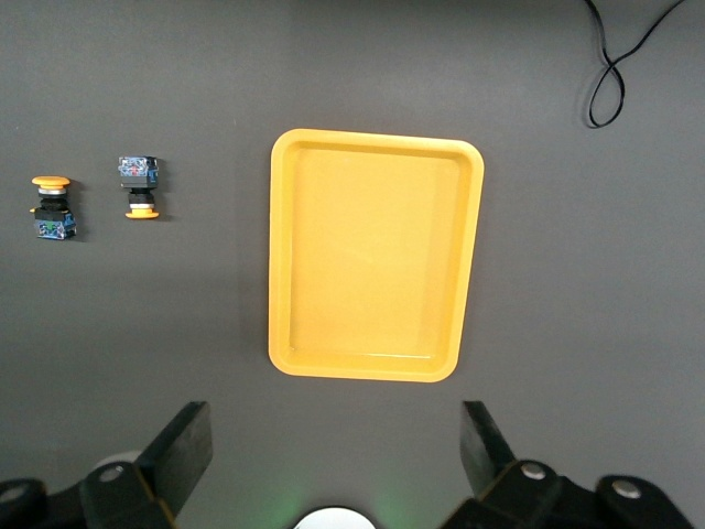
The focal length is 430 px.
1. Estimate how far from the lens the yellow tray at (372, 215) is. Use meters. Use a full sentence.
The camera sees the yellow tray at (372, 215) at a depth of 0.571 meters.
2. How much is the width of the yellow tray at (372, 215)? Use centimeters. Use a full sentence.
In reality, the yellow tray at (372, 215) is 26.5 centimeters wide.
